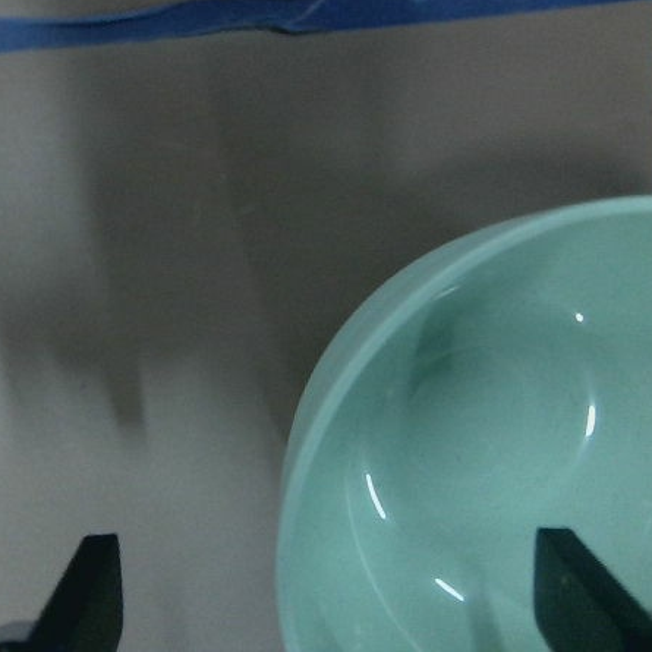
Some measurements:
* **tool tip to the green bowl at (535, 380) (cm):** 8.6
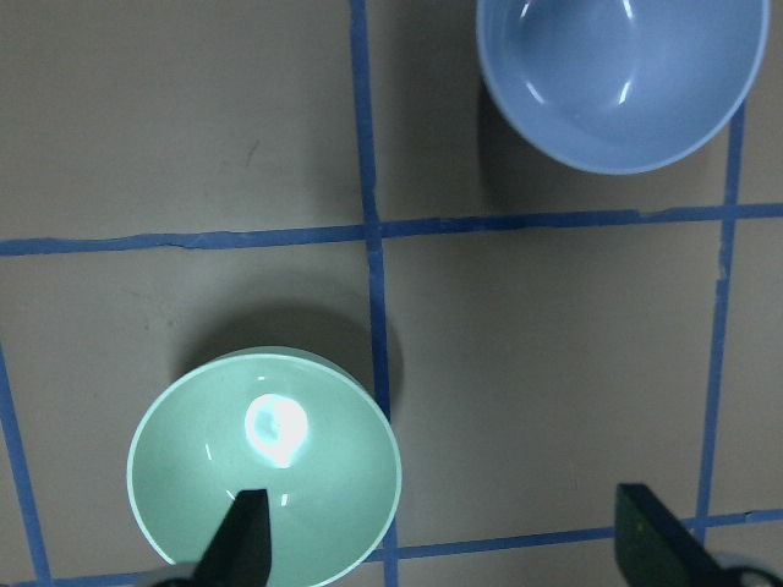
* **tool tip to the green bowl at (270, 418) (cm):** 23.1
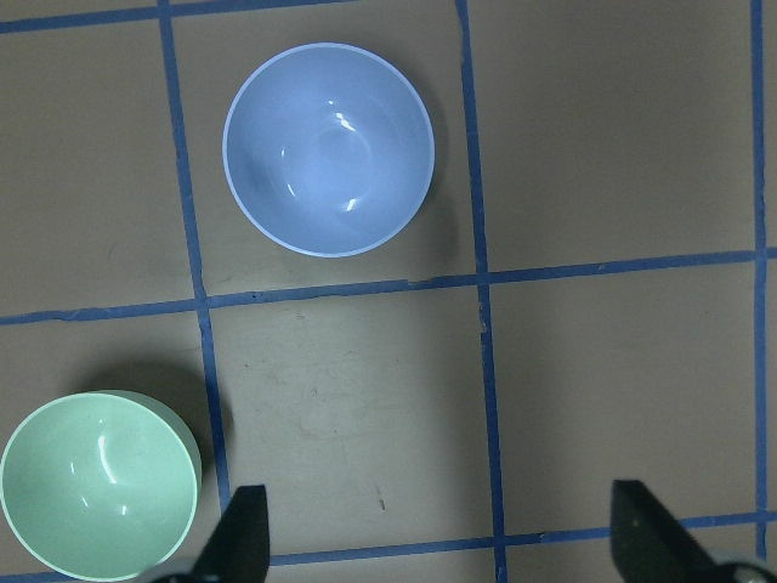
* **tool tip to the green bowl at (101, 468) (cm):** 42.6
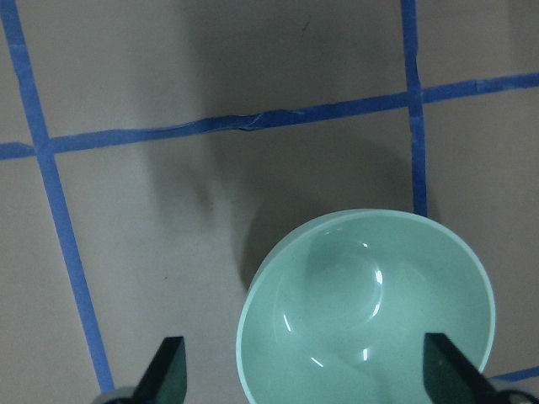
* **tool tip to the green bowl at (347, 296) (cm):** 12.2
